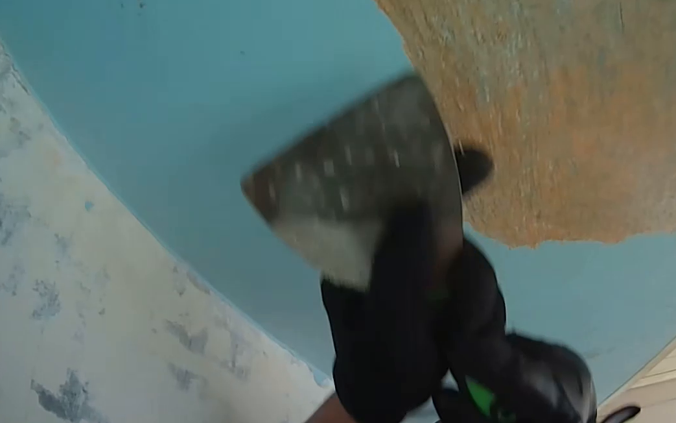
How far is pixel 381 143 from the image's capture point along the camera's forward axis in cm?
17.8

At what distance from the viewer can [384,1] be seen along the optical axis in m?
0.17

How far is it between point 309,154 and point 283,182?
0.02 metres

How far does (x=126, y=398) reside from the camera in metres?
0.27

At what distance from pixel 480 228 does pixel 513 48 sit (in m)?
0.15

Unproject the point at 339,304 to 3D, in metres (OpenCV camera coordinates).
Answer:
(0.000, 0.047, 0.202)

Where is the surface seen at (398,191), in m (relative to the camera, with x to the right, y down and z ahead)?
(0.028, -0.009, 0.182)

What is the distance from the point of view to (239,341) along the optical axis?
0.44m

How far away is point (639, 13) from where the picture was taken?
138 mm

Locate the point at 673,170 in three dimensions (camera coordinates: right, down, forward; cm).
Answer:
(23.5, -3.3, 20.8)

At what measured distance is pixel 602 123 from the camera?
19.6 cm

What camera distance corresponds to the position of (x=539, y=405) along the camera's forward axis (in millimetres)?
169

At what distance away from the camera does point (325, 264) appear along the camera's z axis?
0.648ft

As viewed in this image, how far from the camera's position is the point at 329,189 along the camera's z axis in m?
0.19

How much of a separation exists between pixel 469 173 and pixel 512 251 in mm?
162
